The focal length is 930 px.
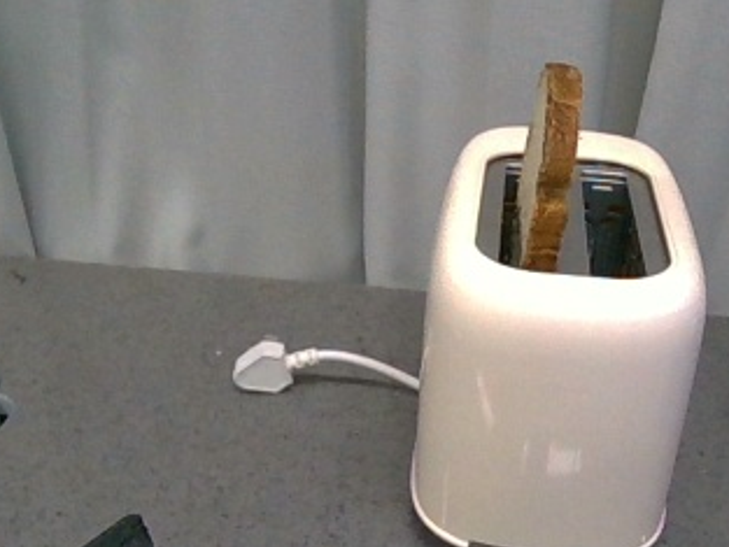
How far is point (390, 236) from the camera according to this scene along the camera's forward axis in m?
0.723

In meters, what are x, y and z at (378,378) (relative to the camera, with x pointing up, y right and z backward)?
(-0.071, 0.010, -0.623)

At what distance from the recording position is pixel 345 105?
0.691 m

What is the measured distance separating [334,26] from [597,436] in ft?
1.219

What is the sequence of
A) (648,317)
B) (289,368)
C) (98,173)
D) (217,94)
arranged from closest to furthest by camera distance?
1. (648,317)
2. (289,368)
3. (217,94)
4. (98,173)

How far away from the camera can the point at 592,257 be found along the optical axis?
536mm

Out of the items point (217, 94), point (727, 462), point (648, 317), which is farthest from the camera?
point (217, 94)

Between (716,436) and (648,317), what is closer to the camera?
(648,317)

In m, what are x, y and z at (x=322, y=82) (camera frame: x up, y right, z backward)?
(0.133, -0.028, -0.682)

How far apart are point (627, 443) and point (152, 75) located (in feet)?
1.487

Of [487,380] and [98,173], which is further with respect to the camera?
[98,173]

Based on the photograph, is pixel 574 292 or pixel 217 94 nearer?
pixel 574 292

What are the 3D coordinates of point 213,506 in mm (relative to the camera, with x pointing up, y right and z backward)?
(-129, -83, -512)

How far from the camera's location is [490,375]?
41.0 cm

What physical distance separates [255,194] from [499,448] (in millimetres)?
369

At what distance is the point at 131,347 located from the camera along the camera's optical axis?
2.170 feet

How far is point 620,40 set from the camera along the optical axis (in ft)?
2.099

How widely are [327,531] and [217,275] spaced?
1.032ft

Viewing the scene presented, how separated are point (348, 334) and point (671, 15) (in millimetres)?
305

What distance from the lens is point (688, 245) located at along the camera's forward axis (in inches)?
17.09

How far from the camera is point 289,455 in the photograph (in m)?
0.551

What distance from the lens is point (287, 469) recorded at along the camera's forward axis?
0.540 metres

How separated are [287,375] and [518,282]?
245mm
